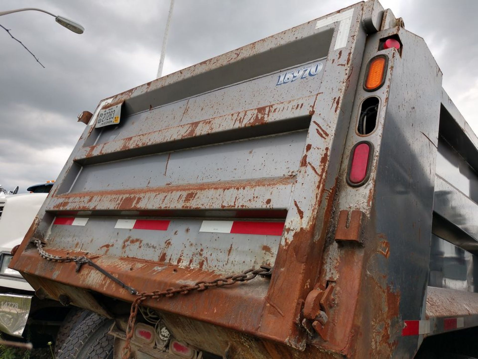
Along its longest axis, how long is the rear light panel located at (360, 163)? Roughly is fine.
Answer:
approx. 0.2 m
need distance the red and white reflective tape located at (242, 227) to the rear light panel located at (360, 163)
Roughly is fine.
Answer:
approx. 0.6 m
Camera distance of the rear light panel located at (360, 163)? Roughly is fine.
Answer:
approx. 2.1 m
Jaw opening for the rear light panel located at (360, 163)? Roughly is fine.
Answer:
approx. 0.1 m
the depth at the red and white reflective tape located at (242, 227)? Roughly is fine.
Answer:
approx. 2.3 m
